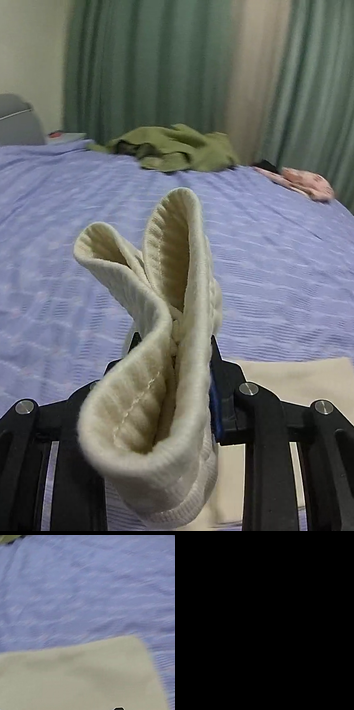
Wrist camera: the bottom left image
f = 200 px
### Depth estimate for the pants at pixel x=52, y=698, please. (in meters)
0.310 m, roughly.

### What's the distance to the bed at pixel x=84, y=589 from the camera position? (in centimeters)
Somewhere near 55.3 cm.

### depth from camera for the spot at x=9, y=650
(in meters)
Close to 0.393 m.

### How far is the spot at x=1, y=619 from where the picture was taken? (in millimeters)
Estimated at 468 mm.

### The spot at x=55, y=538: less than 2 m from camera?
Yes.

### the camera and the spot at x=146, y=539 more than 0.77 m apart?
Yes.

